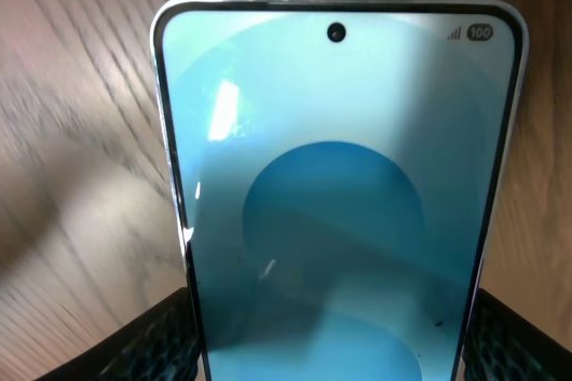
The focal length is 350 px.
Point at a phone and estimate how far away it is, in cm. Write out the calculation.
Location: (337, 99)
Edge pixels: (173, 188), (496, 188)
Size in the image = 496 − 173 = 323 px
True size ≈ 7.3 cm
Distance = focal length × true size / size in the image = 350 × 7.3 / 323 = 7.9 cm
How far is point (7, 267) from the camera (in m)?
0.19
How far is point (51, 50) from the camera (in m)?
0.15
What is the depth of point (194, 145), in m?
0.08
